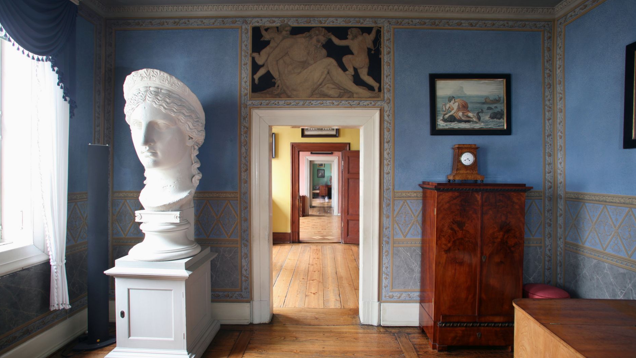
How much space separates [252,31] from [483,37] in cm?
246

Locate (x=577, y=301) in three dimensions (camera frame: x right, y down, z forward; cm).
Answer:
(155, 74, 168)

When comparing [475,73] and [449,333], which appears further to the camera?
[475,73]

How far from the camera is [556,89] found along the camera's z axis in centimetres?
295

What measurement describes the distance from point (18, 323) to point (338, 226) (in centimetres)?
703

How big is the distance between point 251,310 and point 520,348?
2.39m

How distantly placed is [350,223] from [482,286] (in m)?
3.94

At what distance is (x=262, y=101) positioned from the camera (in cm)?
299

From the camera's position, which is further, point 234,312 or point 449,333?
point 234,312

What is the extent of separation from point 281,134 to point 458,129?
4410 millimetres

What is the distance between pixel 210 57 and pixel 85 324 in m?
2.98

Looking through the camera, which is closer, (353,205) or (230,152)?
(230,152)

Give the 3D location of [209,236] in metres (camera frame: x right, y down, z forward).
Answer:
(-1.17, 0.61, 3.02)

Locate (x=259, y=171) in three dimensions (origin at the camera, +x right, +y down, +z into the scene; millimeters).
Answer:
(-631, -77, 3024)

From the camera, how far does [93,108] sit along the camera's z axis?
288 cm

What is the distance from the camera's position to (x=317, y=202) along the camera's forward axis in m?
15.5

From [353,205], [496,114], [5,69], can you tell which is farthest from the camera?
[353,205]

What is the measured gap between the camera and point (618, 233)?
7.80 ft

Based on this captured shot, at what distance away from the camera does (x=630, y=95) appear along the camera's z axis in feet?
7.40

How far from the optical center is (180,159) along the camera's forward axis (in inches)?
95.5

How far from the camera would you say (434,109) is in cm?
294

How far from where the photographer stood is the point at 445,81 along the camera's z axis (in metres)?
2.95

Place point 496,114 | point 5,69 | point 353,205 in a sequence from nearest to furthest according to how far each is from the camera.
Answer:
1. point 5,69
2. point 496,114
3. point 353,205
